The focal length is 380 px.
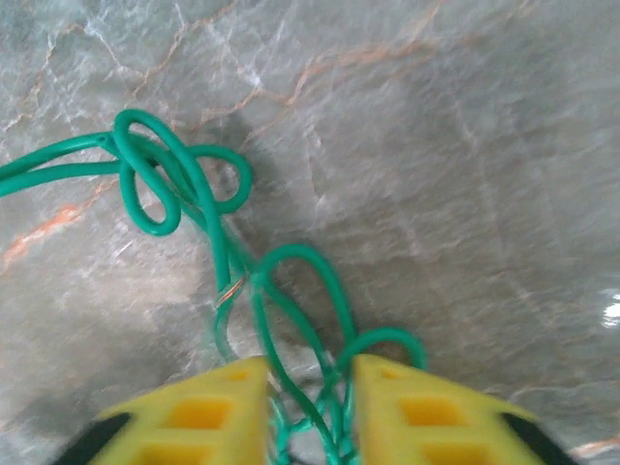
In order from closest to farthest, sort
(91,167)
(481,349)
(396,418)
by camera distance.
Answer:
(396,418)
(481,349)
(91,167)

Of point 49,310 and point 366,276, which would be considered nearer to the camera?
point 366,276

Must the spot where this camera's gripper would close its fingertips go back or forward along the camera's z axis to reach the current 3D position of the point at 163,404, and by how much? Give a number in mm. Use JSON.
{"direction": "back", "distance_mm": 26}

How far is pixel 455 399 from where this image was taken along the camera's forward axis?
0.228ft

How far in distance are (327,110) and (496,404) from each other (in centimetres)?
6.5

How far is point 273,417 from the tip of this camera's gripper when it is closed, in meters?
0.029

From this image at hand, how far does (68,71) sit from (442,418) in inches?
4.96

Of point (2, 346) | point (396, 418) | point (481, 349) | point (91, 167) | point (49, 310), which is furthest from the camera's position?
point (2, 346)

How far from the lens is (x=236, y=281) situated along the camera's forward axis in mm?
103

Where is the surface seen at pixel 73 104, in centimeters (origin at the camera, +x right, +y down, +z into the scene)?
(-6.8, -3.5, 10.6)

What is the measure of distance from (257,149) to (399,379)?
60mm

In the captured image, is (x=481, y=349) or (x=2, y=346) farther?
(x=2, y=346)

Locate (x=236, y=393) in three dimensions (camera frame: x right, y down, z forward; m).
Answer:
(-0.014, 0.031, 0.071)

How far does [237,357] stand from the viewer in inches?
4.46

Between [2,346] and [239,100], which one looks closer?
[239,100]

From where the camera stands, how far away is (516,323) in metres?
0.081

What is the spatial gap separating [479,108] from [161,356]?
11.8 centimetres

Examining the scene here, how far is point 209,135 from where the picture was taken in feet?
0.307

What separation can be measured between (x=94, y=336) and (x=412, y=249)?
11.8 cm

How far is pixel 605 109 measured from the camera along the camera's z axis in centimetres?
6.4

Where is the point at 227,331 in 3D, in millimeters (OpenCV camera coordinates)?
(-26, 30, 111)

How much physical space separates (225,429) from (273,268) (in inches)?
1.76

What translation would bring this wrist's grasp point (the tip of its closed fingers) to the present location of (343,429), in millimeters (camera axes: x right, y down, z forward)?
(8, 21, 12)

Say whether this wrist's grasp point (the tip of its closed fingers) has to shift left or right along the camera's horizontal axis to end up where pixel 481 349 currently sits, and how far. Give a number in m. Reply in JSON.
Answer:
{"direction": "right", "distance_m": 0.038}

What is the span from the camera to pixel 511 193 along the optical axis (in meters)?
0.073

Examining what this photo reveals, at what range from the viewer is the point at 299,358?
0.344ft

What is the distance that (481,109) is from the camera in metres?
0.071
